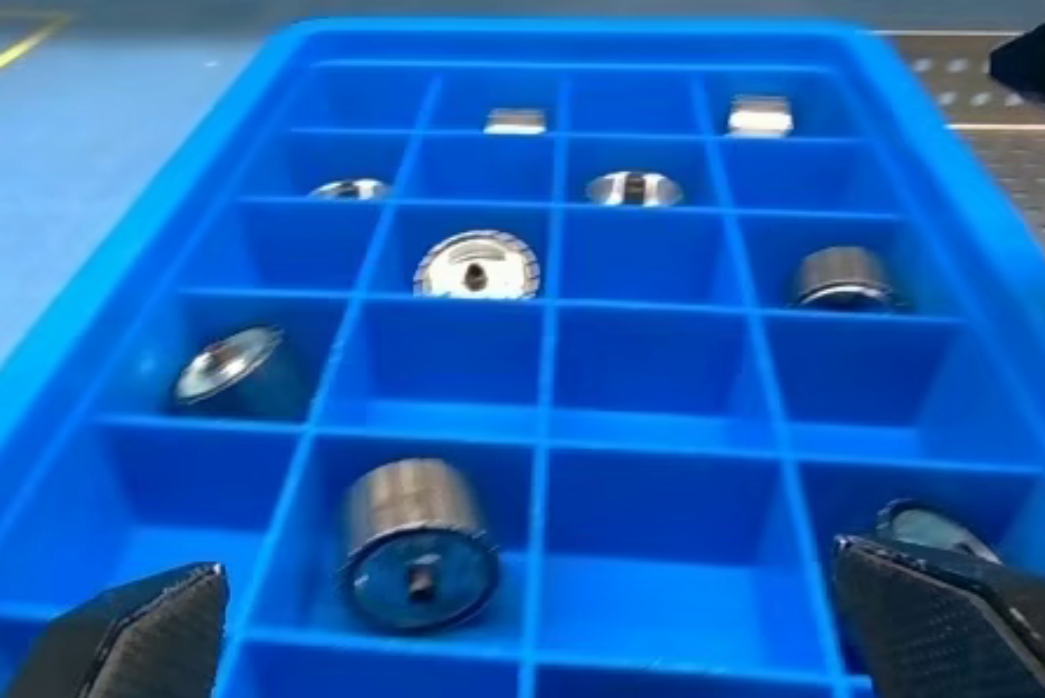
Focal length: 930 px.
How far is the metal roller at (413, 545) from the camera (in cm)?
20.2
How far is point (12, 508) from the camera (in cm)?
18.9
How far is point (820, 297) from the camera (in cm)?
25.9
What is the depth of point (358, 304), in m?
0.25
